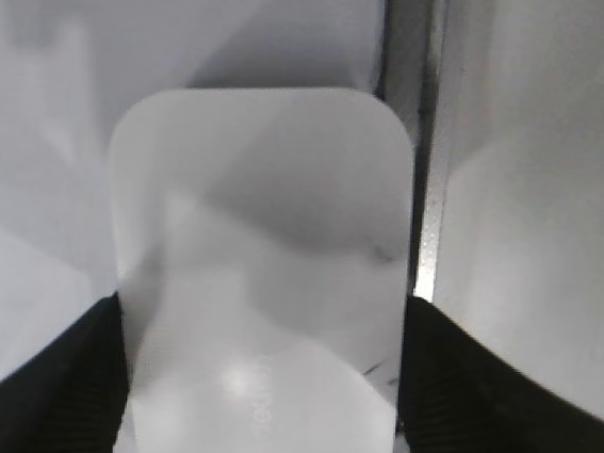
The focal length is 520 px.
Prompt: Looking through the gripper camera, what's the vertical distance between the gripper's aim line and the white eraser? Use a full sentence.
Response: The TCP, moving up or down in the tool frame to center on the white eraser, needs to go 2.4 cm up.

